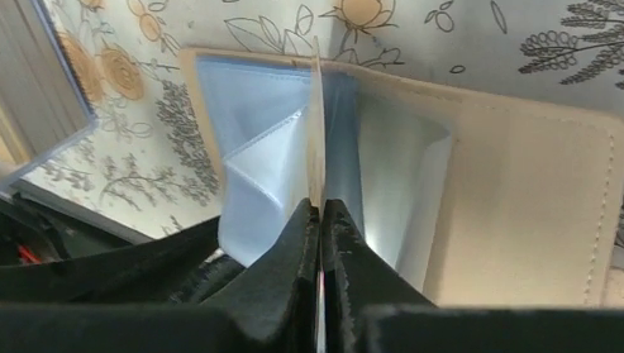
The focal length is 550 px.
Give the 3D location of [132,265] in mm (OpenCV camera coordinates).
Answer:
(-70, 34, 218)

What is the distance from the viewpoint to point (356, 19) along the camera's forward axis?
154mm

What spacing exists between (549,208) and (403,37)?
0.062 meters

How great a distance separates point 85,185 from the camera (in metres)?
0.358

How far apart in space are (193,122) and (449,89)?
126 millimetres

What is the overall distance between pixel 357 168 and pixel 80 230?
1.008 ft

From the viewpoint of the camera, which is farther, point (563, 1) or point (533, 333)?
point (563, 1)

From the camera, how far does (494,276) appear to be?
172 millimetres

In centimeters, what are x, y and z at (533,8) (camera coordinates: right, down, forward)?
(5.1, -3.9, 12.2)

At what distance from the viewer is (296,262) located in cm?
9.9

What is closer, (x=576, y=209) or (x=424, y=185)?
(x=576, y=209)

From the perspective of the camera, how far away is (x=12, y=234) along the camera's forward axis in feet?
1.645

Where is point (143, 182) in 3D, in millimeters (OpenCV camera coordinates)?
(-92, 3, 303)

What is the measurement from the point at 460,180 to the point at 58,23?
0.207 meters

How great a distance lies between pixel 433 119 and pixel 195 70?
9.9cm

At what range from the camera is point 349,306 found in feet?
0.259

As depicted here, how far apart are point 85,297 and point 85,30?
0.402 feet

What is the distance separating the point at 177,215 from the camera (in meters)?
0.299

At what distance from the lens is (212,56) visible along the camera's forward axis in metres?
0.203

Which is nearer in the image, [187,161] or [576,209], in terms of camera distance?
[576,209]

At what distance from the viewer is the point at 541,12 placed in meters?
0.122

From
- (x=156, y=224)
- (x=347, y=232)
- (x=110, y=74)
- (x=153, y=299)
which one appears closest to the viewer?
(x=347, y=232)

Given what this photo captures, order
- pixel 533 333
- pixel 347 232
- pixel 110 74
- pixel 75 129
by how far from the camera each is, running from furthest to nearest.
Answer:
1. pixel 75 129
2. pixel 110 74
3. pixel 347 232
4. pixel 533 333
